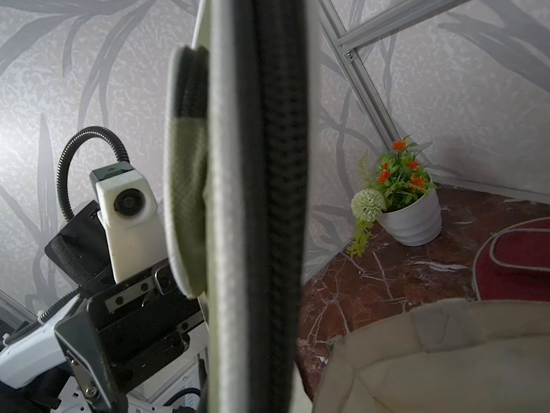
Could you estimate how far the surface at (382, 276) is from the camera? -> 634 mm
What's the camera depth reading for the surface at (448, 233)? -> 624 mm
Tell me how far it is between the surface at (448, 233) and the surface at (102, 310). -> 652 mm
Estimate the true distance between the surface at (359, 44) and the surface at (382, 276). -> 495 mm
Tell me how far into the scene the surface at (315, 343) sits, measured from the camera. -> 602 mm
Estimate how far from the lens the surface at (102, 310) is. -> 179 mm
Depth estimate for the surface at (359, 44), please. -> 673 mm
distance from camera to the surface at (104, 374)? -> 127 mm
